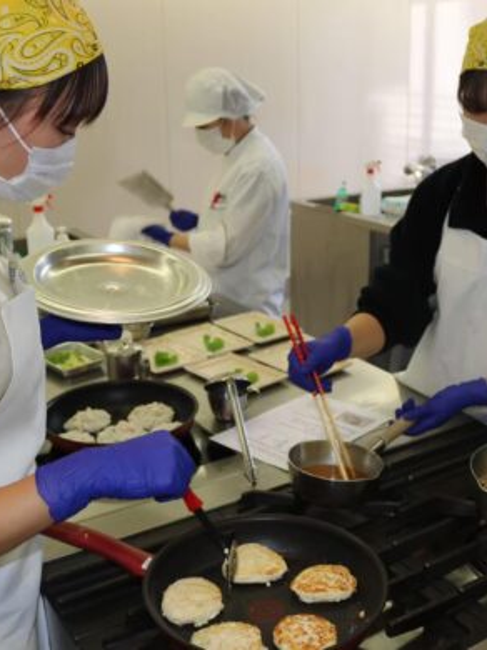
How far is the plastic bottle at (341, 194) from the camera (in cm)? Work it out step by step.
Edges: (345, 181), (337, 211)
Real size ≈ 15.9 cm
Size in the image = √((345 − 337)² + (211 − 181)²) = 31 px
Focal length ≈ 760 px
Distance from the camera = focal length × real size / size in the image = 760 × 15.9 / 31 = 389.8 cm
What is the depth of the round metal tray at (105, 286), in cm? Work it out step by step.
Edges: (26, 281), (211, 281)
Real size ≈ 39.0 cm
Size in the image = 211 − 26 = 185 px
Distance from the camera = focal length × real size / size in the image = 760 × 39.0 / 185 = 160.2 cm
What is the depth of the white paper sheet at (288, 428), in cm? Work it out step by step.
Edges: (212, 440), (386, 417)
Real size ≈ 36.2 cm
Size in the image = √((386 − 212)² + (440 − 417)²) = 176 px
Distance from the camera = focal length × real size / size in the image = 760 × 36.2 / 176 = 156.3 cm
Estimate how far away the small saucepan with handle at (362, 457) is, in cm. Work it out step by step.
Edges: (288, 458), (407, 431)
Real size ≈ 20.6 cm
Size in the image = √((407 − 288)² + (458 − 431)²) = 122 px
Distance from the camera = focal length × real size / size in the image = 760 × 20.6 / 122 = 128.3 cm
